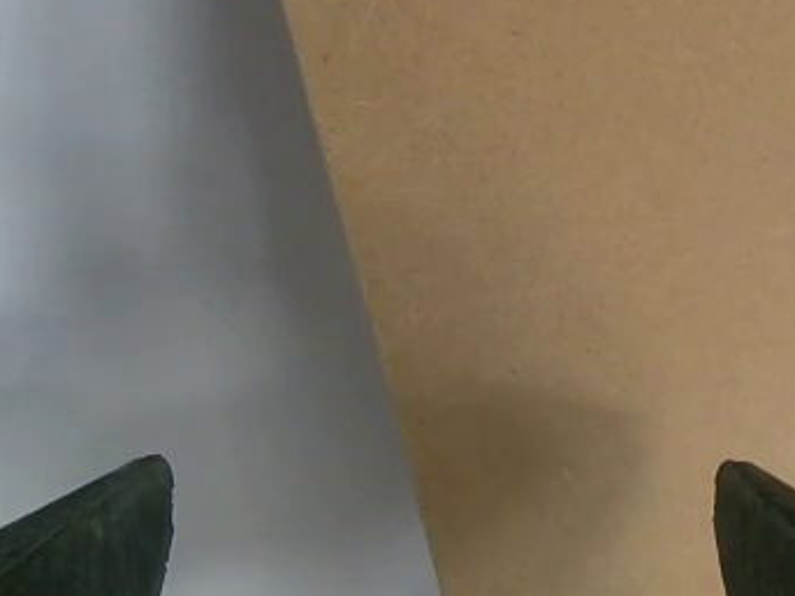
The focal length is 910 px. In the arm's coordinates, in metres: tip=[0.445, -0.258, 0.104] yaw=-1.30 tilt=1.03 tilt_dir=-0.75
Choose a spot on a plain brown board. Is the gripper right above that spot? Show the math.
Plain brown board: at (770, 133)
Spot straight below the gripper: (143, 370)
Error right in the image: about 0.050 m
Error up in the image: about 0.052 m
Image right, in the arm's axes = (cos(yaw), sin(yaw)) = (cos(-1.30), sin(-1.30)) = (0.267, -0.964)
Image up, in the arm's axes = (-sin(yaw), cos(yaw)) = (0.964, 0.267)
Move = error right * image right + error up * image up = 0.050 * (0.267, -0.964) + 0.052 * (0.964, 0.267) = (0.063, -0.034) m
Target = tip + move = (0.445, -0.258) + (0.063, -0.034) = (0.508, -0.292) m
Distance to move = sqrt(0.063^2 + (-0.034)^2) = 0.072 m
Lined up (within 0.02 m)? 0.072 >= 0.02, so no
